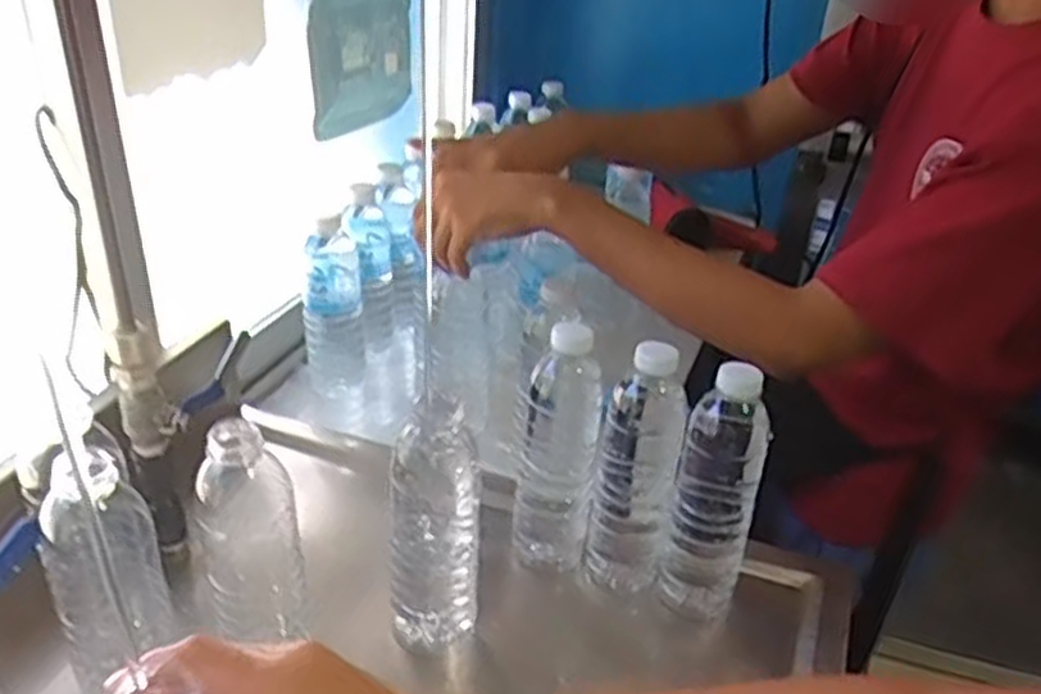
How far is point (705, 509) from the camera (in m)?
0.66
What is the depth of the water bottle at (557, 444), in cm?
71.2
